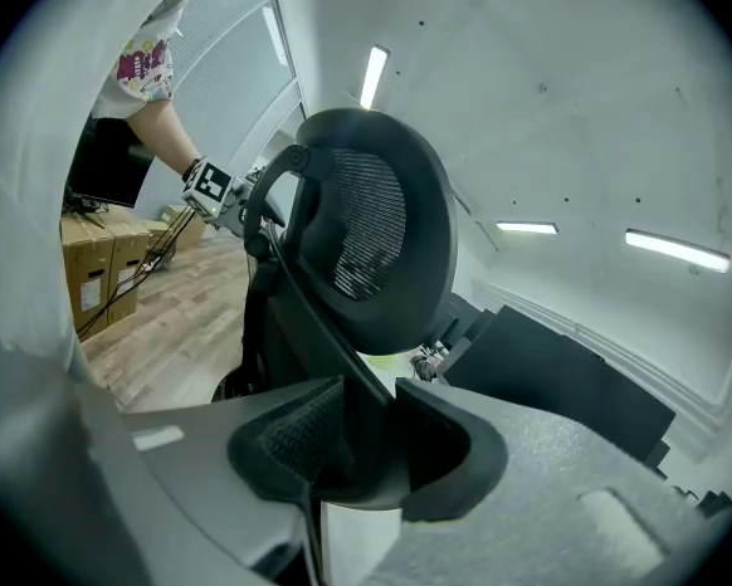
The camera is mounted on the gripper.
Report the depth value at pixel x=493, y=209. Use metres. 3.08
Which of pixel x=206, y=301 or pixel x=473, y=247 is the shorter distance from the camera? pixel x=206, y=301
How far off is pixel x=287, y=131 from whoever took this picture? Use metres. 2.24
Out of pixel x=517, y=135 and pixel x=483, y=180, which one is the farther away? pixel x=483, y=180
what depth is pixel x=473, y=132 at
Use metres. 1.92
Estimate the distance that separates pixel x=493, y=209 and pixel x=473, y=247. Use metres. 0.95
